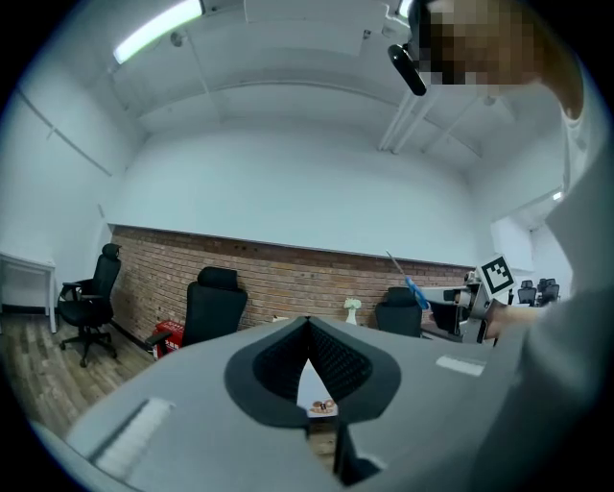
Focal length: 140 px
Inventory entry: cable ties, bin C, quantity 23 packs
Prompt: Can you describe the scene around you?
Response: You are in an office-like room with white upper walls, a band of brick along the lower wall, wood-look flooring and several dark office chairs. A gripper's dark jaws fill the lower middle of the view. On the right a person, whose face is pixelated, is close by, and a square black-and-white marker is visible near their hand.

Prompt: What's the straight distance from point <271, 283> over to the spot at pixel <414, 287>? I need it in m. Answer in a sentence.
Response: Measured point to point, point <271, 283> and the spot at pixel <414, 287> are 1.1 m apart.

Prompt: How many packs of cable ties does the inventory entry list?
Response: The entry lists 23 packs of cable ties.

Prompt: What distance is point <372, 127> from the camera at? I need it in m. Tell me briefly.
Response: The camera is separated from point <372, 127> by 1.5 m.

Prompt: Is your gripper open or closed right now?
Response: Partly open

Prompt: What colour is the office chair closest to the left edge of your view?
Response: The office chair is black.

